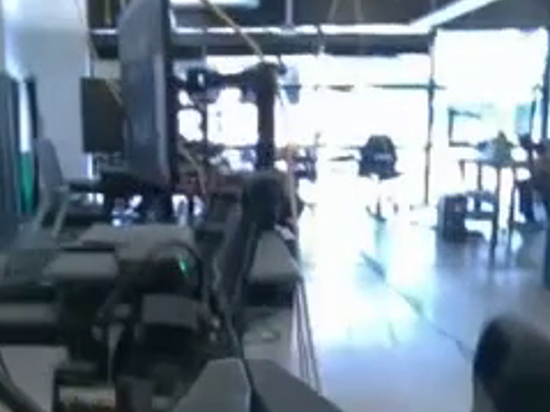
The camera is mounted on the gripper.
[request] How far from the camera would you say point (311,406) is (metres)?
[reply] Around 0.09 m.
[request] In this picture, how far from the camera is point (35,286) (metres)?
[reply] It's about 1.33 m away.
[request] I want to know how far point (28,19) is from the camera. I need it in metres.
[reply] Close to 5.02 m.
